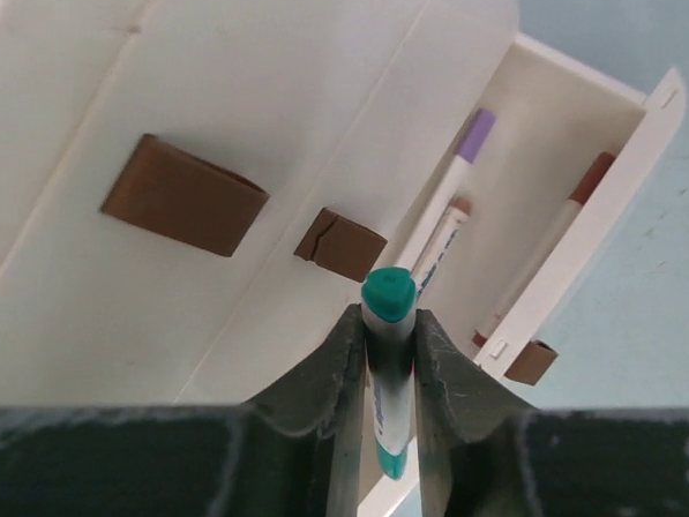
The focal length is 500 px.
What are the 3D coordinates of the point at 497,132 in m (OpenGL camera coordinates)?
(0.090, 0.074, -0.281)

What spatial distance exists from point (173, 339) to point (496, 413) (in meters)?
0.114

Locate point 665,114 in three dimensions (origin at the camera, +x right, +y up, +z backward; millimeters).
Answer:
(128, 58, -185)

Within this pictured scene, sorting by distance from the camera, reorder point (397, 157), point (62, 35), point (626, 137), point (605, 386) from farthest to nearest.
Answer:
point (605, 386), point (626, 137), point (397, 157), point (62, 35)

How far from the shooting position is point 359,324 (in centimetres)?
12.7

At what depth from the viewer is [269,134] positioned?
135 mm

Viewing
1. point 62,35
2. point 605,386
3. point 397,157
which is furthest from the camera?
point 605,386

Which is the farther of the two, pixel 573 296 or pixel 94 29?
pixel 573 296

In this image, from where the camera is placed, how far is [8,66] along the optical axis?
86mm

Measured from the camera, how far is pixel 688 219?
23.9cm

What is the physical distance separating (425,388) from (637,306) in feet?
0.646

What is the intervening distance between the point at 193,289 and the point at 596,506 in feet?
0.442

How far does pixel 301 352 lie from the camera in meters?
0.231

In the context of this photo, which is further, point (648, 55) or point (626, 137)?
point (648, 55)

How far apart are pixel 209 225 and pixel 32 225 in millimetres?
36

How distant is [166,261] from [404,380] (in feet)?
0.231

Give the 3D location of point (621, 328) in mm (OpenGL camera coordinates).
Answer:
(148, -37, -249)

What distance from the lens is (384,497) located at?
0.720 ft

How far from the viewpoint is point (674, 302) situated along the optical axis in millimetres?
238

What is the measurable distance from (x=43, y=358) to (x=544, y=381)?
0.233 metres

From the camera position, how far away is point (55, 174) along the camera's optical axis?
0.102 meters

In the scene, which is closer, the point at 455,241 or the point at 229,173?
the point at 229,173

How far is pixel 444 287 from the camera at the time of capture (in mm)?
286
